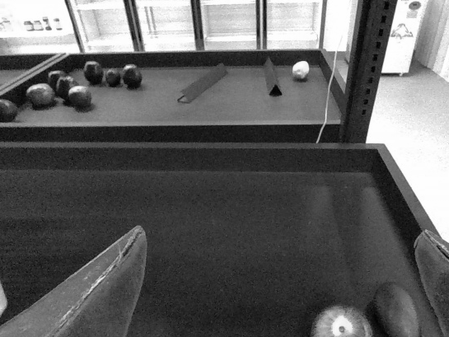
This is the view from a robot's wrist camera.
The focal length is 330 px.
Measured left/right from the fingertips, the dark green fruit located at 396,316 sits 19 centimeters to the right.
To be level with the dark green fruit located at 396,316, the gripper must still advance 21 centimeters.
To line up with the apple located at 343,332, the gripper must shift right.
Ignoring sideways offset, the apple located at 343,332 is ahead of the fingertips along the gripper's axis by 17 centimeters.
